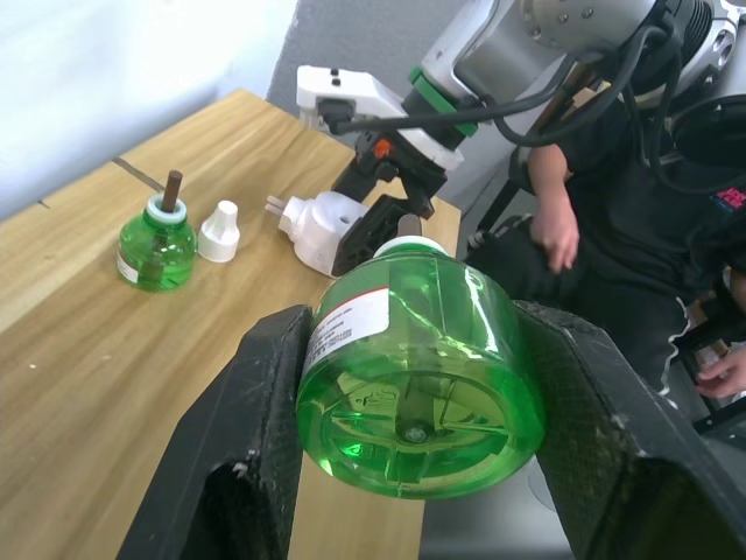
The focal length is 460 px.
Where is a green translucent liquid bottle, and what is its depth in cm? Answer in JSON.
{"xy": [421, 403], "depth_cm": 7.5}
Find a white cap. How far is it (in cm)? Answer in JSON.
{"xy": [218, 232], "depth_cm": 29.4}
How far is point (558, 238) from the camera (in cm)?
98.8
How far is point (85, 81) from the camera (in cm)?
30.9
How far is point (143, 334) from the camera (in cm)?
25.7
